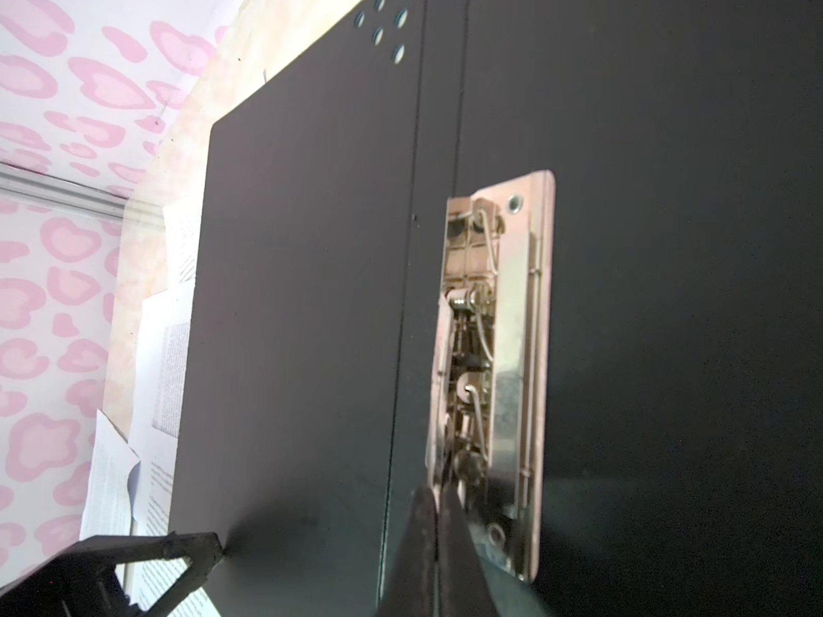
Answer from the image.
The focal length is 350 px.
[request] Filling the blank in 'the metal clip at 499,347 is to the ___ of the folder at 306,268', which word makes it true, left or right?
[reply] Right
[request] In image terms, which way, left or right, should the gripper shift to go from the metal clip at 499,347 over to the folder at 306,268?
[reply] Left
